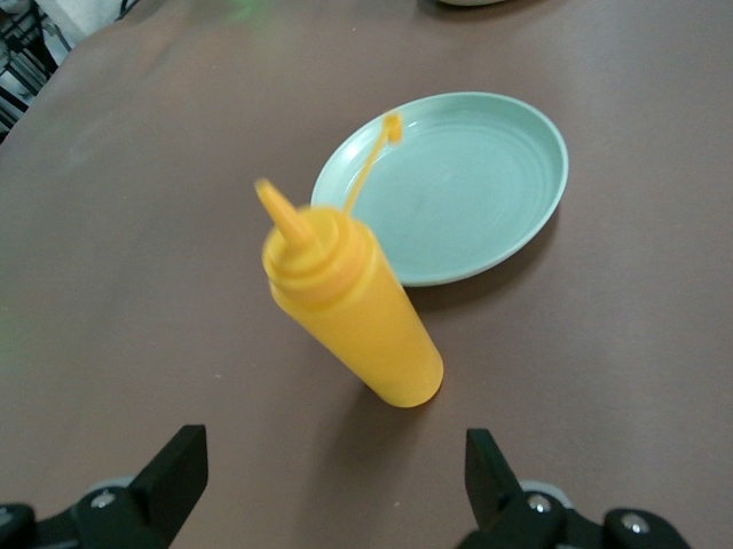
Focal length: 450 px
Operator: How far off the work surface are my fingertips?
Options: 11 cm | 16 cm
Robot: 11 cm
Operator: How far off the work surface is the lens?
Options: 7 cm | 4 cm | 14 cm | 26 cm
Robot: 26 cm
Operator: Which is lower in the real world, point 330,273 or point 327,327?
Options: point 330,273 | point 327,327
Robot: point 327,327
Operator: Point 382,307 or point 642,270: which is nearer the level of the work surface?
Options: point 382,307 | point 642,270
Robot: point 642,270
